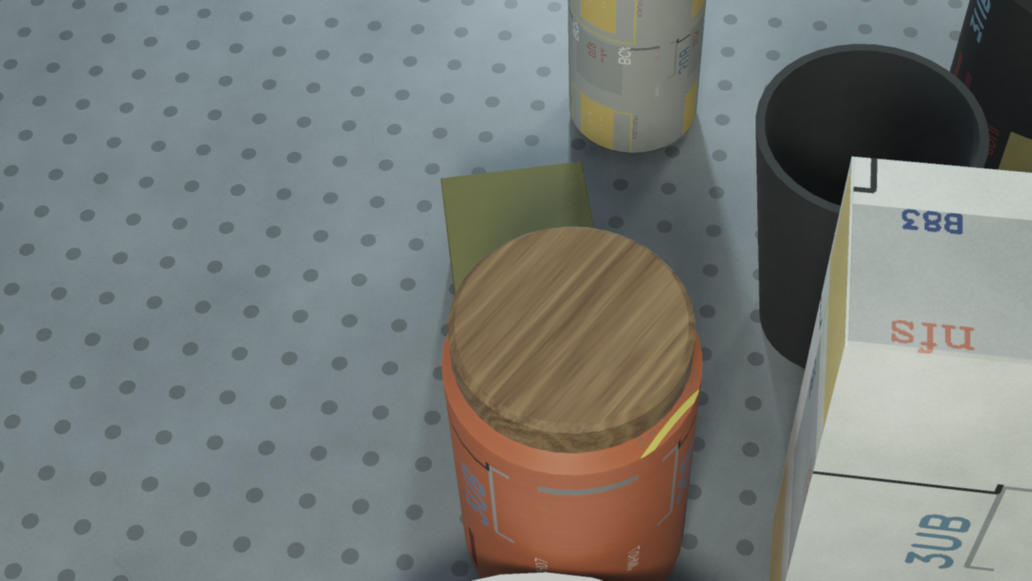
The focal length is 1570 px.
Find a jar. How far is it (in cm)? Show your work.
Pixel: (573, 406)
Edge pixels: (446, 401), (698, 405)
Size in the image = √((698 - 446)² + (405 - 401)²) = 252 px
Physical size ≈ 7.2 cm
Depth = focal length × physical size / size in the image = 1570 × 7.2 / 252 = 44.9 cm
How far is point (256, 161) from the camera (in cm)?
64.8
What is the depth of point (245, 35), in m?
0.690
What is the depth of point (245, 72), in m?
0.677
